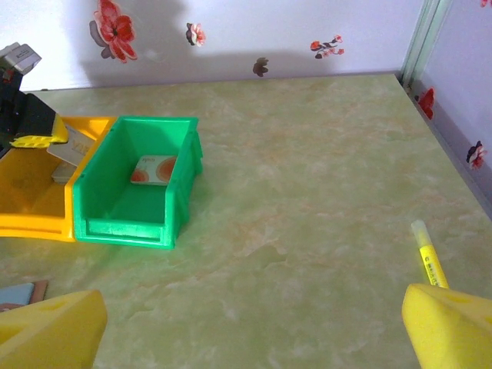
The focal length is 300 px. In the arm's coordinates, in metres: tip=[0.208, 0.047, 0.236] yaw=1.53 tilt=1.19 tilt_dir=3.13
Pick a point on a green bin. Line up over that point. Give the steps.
Green bin: at (134, 184)
Where the gripper would land: below the image
Error right in the image ≈ -0.186 m
Error up in the image ≈ 0.269 m
Image right, in the arm's axes = (cos(yaw), sin(yaw)) = (cos(1.53), sin(1.53)) = (0.041, 0.999)
Image up, in the arm's axes = (-sin(yaw), cos(yaw)) = (-0.999, 0.041)
Move = error right × image right + error up × image up = -0.186 × (0.041, 0.999) + 0.269 × (-0.999, 0.041) = (-0.276, -0.175) m
Target = tip + move = (0.208, 0.047) + (-0.276, -0.175) = (-0.068, -0.128) m
Distance to move = √((-0.276)² + (-0.175)²) = 0.327 m
Lined up to begin with (within 0.02 m)? 0.327 ≥ 0.02, so no
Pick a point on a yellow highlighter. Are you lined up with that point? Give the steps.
Yellow highlighter: at (427, 257)
Where the gripper would land: below the image
Error right in the image ≈ 0.183 m
Error up in the image ≈ 0.134 m
Image right, in the arm's axes = (cos(yaw), sin(yaw)) = (cos(1.53), sin(1.53)) = (0.041, 0.999)
Image up, in the arm's axes = (-sin(yaw), cos(yaw)) = (-0.999, 0.041)
Move = error right × image right + error up × image up = 0.183 × (0.041, 0.999) + 0.134 × (-0.999, 0.041) = (-0.126, 0.188) m
Target = tip + move = (0.208, 0.047) + (-0.126, 0.188) = (0.082, 0.235) m
Distance to move = √((-0.126)² + 0.188²) = 0.226 m
Lined up (within 0.02 m)? 0.226 ≥ 0.02, so no
